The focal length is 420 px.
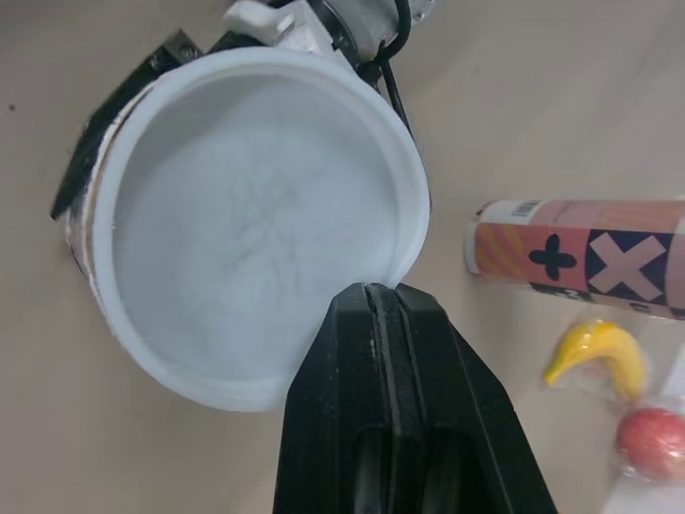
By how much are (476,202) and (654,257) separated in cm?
13.1

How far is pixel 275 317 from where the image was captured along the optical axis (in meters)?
0.10

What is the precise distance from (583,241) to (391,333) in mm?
215

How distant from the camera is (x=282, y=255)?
0.322ft

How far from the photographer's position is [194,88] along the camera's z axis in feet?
0.23

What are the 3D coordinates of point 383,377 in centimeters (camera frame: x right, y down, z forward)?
(0.6, 1.8, 6.3)

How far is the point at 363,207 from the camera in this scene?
0.333 feet

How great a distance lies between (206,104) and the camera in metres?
0.08

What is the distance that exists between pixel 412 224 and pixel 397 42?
12.5cm

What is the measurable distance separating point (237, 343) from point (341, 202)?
4.0 centimetres

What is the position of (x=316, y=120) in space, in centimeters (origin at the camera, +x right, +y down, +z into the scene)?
(-0.6, -2.9, 9.0)

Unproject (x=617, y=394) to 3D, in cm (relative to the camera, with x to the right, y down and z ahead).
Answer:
(30.8, 15.4, 46.9)

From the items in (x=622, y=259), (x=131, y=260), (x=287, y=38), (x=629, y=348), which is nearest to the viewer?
(x=131, y=260)

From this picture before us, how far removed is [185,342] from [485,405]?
58 millimetres

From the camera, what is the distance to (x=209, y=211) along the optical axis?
0.09m

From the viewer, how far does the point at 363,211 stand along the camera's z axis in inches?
4.00

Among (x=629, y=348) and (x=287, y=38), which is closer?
(x=287, y=38)

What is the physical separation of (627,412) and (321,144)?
0.59 m

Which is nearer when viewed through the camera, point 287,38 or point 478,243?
point 287,38

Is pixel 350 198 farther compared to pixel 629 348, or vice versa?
pixel 629 348

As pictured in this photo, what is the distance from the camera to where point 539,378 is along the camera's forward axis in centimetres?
40.1

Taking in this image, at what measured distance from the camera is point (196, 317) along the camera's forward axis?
0.09 metres

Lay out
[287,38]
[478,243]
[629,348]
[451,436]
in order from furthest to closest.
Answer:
[629,348] > [478,243] > [287,38] > [451,436]
